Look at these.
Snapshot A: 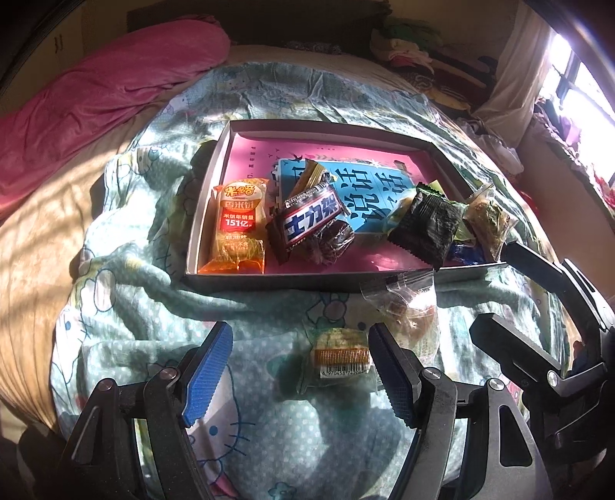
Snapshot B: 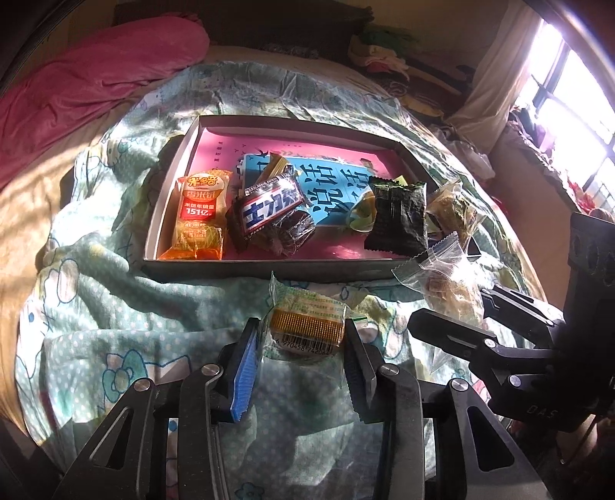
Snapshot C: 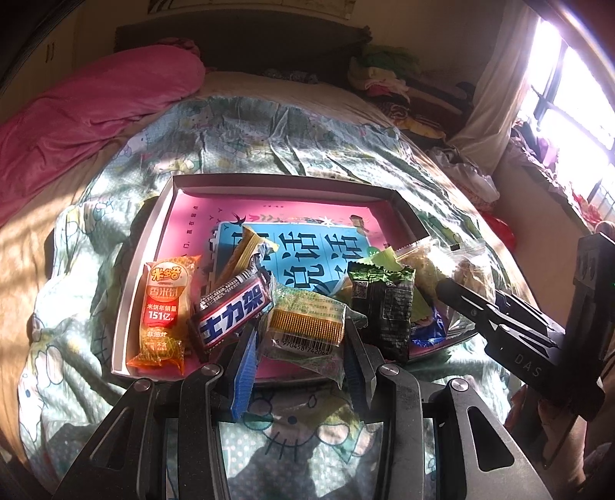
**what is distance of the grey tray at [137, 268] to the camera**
16.2 centimeters

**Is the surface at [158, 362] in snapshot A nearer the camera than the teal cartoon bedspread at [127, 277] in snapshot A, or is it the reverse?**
the surface at [158, 362] in snapshot A

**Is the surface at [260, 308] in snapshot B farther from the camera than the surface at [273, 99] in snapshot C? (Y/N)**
N

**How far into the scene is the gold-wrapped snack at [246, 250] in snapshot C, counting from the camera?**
19.1 centimeters

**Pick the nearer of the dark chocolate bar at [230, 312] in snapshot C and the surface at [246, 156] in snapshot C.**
the dark chocolate bar at [230, 312] in snapshot C

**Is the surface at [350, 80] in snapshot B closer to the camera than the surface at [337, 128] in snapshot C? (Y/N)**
N

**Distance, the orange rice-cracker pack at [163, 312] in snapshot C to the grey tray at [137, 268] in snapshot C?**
5.3 centimeters

